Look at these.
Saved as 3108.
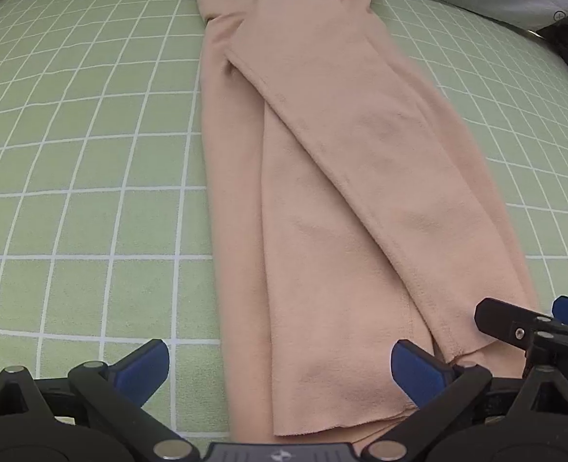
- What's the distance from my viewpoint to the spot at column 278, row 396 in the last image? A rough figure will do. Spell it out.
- fifteen centimetres
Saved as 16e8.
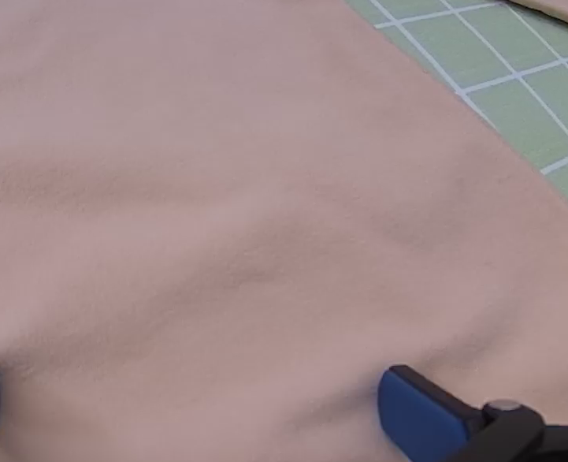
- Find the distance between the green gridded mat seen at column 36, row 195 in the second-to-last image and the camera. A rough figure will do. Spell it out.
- twenty centimetres
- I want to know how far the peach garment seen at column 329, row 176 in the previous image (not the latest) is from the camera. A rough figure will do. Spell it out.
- twenty-one centimetres
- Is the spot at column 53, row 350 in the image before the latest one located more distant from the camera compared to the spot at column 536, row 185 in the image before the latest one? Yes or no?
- no
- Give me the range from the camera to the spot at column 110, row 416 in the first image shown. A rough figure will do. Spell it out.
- seven centimetres
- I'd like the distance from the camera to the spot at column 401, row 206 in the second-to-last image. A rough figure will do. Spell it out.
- twenty-two centimetres
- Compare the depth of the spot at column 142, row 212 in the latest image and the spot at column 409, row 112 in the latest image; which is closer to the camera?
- the spot at column 142, row 212 in the latest image
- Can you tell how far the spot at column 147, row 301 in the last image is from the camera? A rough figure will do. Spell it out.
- sixteen centimetres
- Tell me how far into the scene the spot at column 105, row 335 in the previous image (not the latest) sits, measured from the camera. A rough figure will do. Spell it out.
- seventeen centimetres
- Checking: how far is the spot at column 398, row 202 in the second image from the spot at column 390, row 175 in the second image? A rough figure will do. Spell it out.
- one centimetre
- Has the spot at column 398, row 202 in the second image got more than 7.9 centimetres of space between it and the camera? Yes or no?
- yes
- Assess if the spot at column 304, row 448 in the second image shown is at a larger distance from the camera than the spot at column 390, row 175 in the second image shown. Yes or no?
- no
